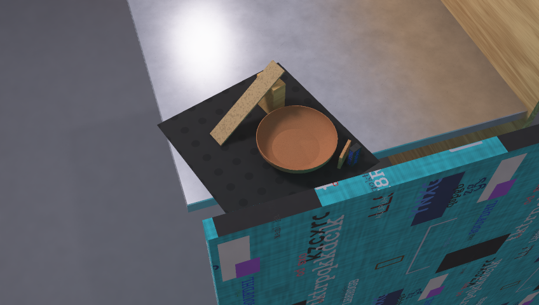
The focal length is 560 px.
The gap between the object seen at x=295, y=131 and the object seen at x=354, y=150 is 2.6 centimetres.
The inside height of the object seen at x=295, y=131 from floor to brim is 3.8 centimetres.
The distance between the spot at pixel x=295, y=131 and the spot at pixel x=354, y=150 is 15.1 centimetres.
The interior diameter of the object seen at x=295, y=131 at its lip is 16.6 centimetres.
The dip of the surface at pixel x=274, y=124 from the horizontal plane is 38 degrees.
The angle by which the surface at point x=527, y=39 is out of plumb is 0 degrees.
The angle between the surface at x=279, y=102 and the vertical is 0 degrees.
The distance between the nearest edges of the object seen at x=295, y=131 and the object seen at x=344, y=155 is 1.3 centimetres.
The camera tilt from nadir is 36 degrees.
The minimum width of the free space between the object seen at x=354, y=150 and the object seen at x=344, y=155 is 0.5 centimetres.
